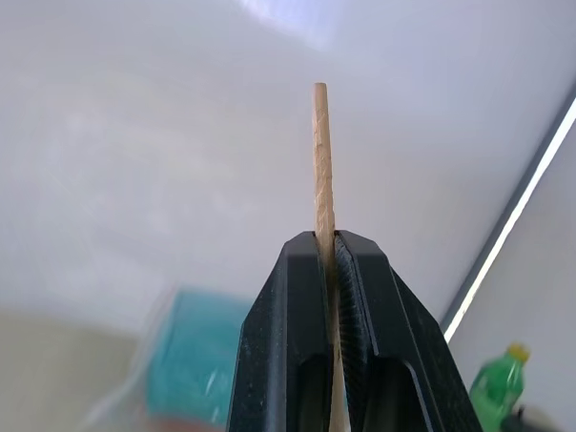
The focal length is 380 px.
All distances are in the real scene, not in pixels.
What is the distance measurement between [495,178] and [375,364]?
887 millimetres

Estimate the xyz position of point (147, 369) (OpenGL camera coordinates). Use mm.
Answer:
(-157, -172, -418)

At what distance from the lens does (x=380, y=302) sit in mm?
67

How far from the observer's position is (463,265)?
879 mm

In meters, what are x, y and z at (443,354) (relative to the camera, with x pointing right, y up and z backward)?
(0.026, -0.023, -0.063)

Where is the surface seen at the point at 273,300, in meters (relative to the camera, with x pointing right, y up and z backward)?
(-0.003, -0.016, -0.070)

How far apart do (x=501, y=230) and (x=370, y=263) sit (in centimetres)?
91.8

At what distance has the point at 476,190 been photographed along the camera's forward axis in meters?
0.820

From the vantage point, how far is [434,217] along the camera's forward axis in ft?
2.677

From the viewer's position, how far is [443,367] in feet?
0.199

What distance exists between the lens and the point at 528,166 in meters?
0.830

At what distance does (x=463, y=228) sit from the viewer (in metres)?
0.843

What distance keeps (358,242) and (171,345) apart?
42.2cm

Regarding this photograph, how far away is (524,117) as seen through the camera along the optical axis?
796 millimetres

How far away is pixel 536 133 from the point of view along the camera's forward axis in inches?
31.94
